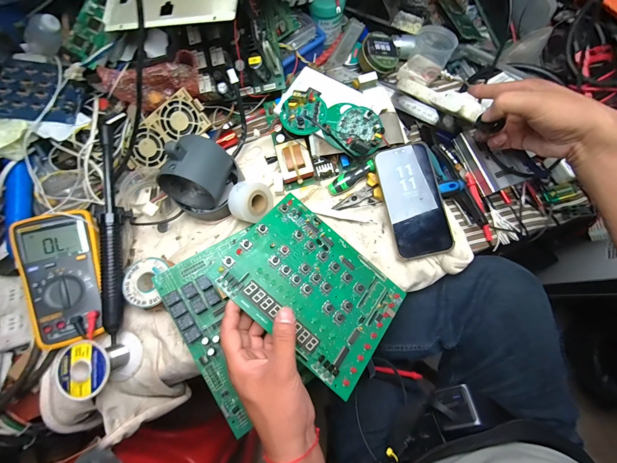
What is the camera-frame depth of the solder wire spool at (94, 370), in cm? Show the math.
Opposite edges: (56, 382), (142, 345)
Actual size across the view ≈ 11.9 cm
Apparent size = √((142 - 56)² + (382 - 345)²) = 94 px
Focal length ≈ 270 px
Depth = focal length × actual size / apparent size = 270 × 11.9 / 94 = 34.2 cm
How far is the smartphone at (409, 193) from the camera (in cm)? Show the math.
Opposite edges: (398, 147), (428, 255)
Actual size across the view ≈ 16.3 cm
Apparent size = √((428 - 398)² + (255 - 147)²) = 112 px
Depth = focal length × actual size / apparent size = 270 × 16.3 / 112 = 39.3 cm
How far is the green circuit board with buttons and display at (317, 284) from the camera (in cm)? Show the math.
Opposite edges: (242, 234), (374, 351)
Actual size across the view ≈ 22.6 cm
Apparent size = √((374 - 242)² + (351 - 234)²) = 176 px
Depth = focal length × actual size / apparent size = 270 × 22.6 / 176 = 34.7 cm
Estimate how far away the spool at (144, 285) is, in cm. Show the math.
Opposite edges: (145, 258), (145, 309)
Actual size across the view ≈ 7.2 cm
Apparent size = 309 - 258 = 51 px
Depth = focal length × actual size / apparent size = 270 × 7.2 / 51 = 38.1 cm
